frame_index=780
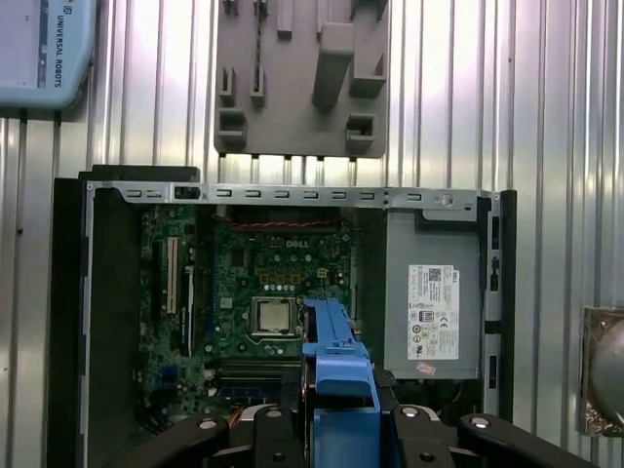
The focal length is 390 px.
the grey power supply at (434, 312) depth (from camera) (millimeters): 317
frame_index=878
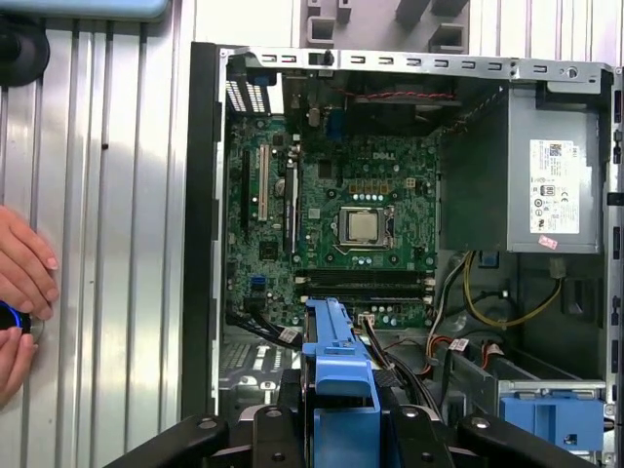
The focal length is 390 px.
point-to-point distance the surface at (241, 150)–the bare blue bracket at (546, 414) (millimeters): 391
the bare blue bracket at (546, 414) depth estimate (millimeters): 308
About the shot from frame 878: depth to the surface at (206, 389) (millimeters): 292
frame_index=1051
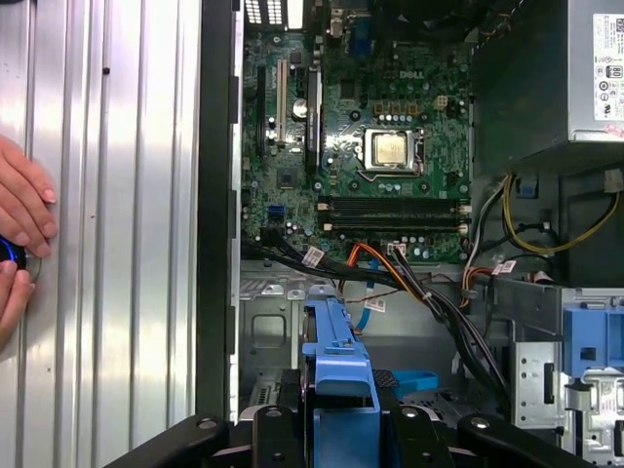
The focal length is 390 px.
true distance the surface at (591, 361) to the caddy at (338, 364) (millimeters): 231
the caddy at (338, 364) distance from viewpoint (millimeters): 128
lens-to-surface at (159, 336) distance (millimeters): 420
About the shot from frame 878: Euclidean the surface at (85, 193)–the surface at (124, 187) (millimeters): 48
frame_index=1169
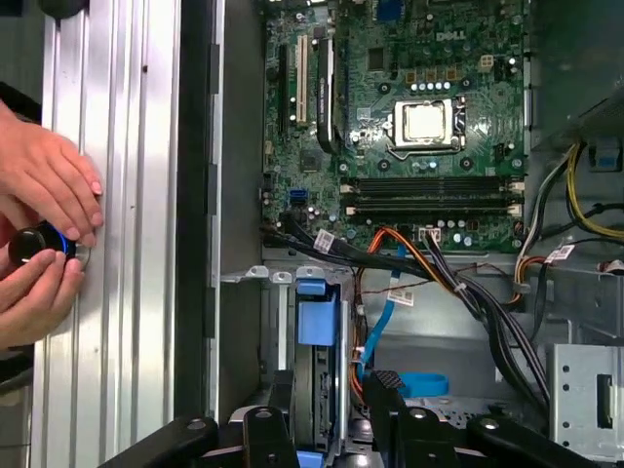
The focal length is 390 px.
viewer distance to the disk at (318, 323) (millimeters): 238
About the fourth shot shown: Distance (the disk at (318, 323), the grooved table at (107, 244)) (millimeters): 325
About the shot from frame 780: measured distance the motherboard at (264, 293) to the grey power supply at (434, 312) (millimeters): 205
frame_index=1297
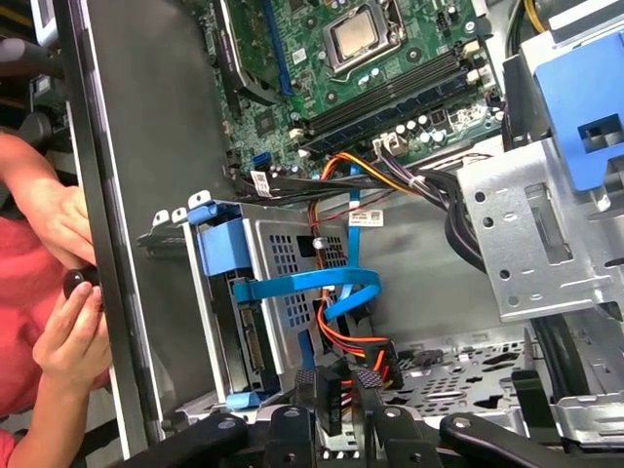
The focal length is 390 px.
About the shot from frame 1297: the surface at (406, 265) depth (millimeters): 324
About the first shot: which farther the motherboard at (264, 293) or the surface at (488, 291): motherboard at (264, 293)
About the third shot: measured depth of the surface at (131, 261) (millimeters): 420
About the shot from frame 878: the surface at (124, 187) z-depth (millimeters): 463
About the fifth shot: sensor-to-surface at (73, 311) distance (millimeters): 455
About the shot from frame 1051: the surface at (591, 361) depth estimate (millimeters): 261
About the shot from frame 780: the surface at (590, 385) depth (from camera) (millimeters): 480
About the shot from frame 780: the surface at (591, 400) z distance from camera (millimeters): 480
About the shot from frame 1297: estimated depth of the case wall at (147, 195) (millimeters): 270
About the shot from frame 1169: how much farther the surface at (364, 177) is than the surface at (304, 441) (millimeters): 133
